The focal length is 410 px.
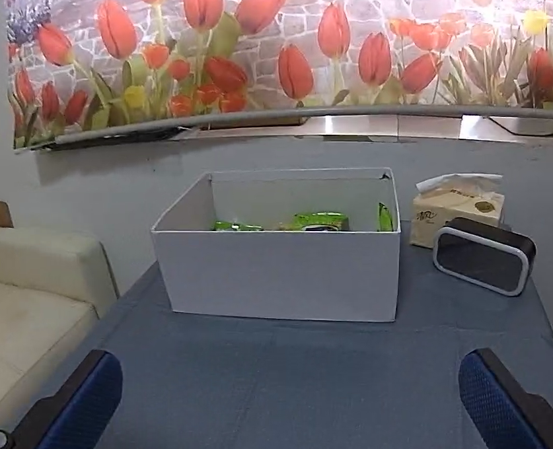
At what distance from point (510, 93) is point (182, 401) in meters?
0.728

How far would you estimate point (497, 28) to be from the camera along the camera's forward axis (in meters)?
0.585

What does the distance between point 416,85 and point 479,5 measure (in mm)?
196

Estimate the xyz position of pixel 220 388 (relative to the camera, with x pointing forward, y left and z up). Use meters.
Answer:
(0.394, 0.059, -0.169)

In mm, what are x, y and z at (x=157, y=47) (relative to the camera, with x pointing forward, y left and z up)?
(728, 236, 350)

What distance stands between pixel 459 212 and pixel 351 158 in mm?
274

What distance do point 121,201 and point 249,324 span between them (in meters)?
0.625

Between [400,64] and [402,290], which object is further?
[400,64]

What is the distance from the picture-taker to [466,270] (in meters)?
0.505

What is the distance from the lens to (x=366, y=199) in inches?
23.97

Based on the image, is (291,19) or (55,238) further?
(55,238)

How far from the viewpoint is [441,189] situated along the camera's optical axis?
56.7 cm

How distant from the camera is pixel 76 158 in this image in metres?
0.951

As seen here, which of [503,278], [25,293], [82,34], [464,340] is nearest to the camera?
[464,340]

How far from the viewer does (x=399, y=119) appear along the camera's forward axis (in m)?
0.835

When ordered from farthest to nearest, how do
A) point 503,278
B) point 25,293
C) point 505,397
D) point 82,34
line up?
point 25,293 → point 82,34 → point 503,278 → point 505,397

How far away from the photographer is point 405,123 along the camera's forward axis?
0.806 metres

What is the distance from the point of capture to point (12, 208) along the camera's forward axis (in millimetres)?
1126

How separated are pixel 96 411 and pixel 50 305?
1097 millimetres

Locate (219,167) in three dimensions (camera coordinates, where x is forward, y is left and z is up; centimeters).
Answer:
(85.3, 12.2, 12.1)

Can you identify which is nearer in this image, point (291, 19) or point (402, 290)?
point (402, 290)

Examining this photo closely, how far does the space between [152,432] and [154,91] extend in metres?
0.648

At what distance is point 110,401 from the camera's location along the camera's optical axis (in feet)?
0.325
